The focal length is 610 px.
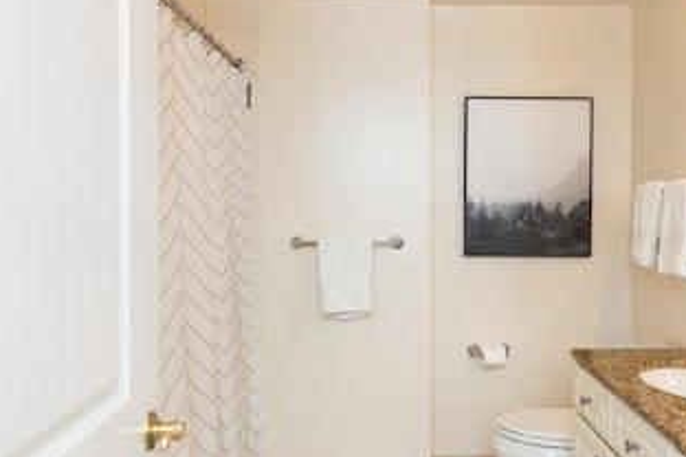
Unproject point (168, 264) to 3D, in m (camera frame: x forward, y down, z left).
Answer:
(1.76, 0.10, 0.49)

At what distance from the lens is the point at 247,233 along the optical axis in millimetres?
2714

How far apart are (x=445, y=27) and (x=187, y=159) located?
1.59m

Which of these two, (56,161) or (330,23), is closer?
(56,161)

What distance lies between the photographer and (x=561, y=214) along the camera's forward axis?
291 cm

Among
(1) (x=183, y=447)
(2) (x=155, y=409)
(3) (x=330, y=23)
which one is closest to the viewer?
(2) (x=155, y=409)

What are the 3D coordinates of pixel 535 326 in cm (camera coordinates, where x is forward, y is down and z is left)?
(298, 47, -95)

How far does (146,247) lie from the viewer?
101 centimetres

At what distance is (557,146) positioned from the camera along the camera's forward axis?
2891mm

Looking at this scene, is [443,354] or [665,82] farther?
[443,354]

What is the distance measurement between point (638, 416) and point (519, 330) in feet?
4.70

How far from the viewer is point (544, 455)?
223 cm

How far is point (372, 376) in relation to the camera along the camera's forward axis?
288 centimetres

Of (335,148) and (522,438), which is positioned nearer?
(522,438)

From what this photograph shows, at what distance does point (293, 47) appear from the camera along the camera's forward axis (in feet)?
9.16

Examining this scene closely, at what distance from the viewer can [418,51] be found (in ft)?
9.13

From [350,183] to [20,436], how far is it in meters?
2.25

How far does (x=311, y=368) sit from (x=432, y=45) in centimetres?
165

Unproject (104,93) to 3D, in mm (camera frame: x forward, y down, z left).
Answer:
(851, -190, 330)

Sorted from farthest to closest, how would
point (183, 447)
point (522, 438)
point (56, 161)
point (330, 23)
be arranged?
1. point (330, 23)
2. point (522, 438)
3. point (183, 447)
4. point (56, 161)

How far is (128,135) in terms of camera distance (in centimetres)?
93

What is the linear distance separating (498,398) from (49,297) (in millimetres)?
2646

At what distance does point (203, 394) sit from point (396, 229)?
1194 millimetres
